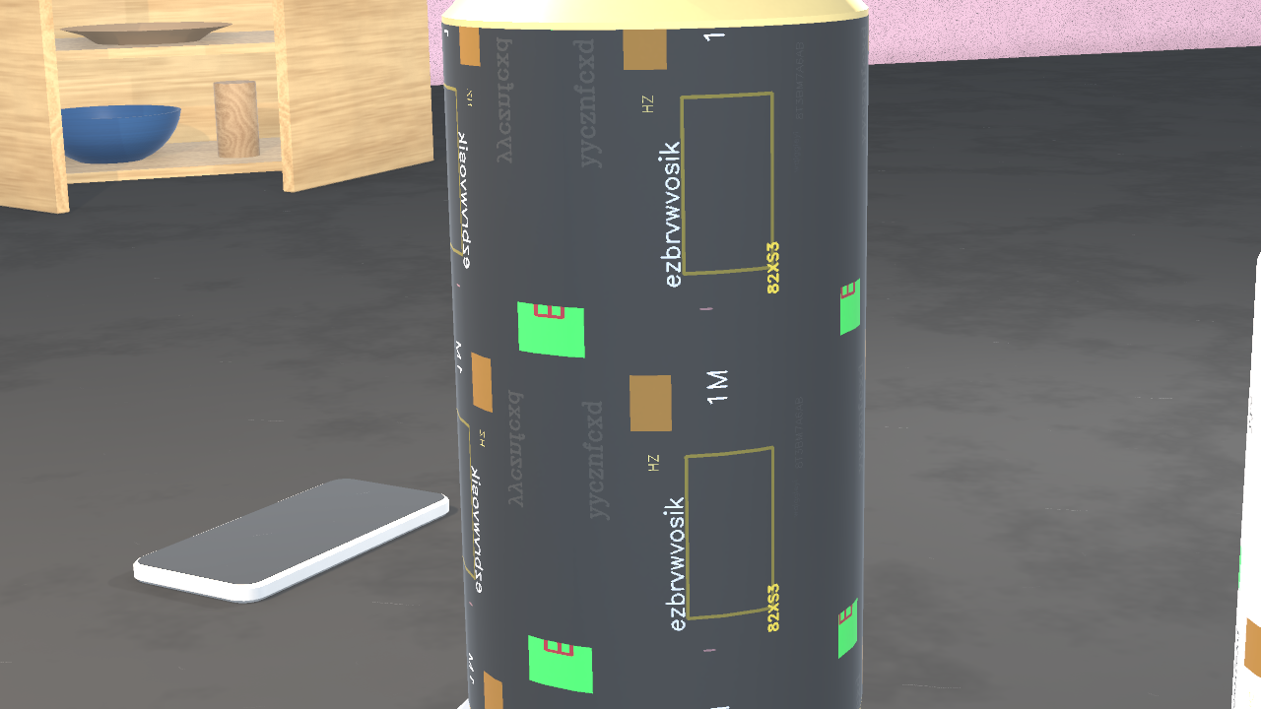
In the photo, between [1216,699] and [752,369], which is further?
[1216,699]

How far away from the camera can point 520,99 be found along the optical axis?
272 mm

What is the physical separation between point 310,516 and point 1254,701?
49.2cm

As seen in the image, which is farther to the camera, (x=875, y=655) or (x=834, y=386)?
(x=875, y=655)

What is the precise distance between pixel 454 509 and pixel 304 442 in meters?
0.158

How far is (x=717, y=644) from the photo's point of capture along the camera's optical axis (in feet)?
0.932

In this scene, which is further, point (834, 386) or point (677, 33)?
point (834, 386)

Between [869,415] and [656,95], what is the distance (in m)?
0.827

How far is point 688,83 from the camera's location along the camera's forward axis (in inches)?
10.43

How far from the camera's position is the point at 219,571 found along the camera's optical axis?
0.812m

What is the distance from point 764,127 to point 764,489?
0.176ft

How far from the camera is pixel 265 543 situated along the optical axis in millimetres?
848

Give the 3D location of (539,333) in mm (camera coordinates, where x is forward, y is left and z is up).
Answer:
(278, 13, 3)

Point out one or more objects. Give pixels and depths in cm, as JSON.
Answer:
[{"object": "phone", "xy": [290, 540], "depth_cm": 85.2}]

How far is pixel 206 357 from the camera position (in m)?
1.253

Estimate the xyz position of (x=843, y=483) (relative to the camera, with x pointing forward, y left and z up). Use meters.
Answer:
(0.294, -0.033, -0.020)

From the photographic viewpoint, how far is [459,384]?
299 mm

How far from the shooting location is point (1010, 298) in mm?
1396
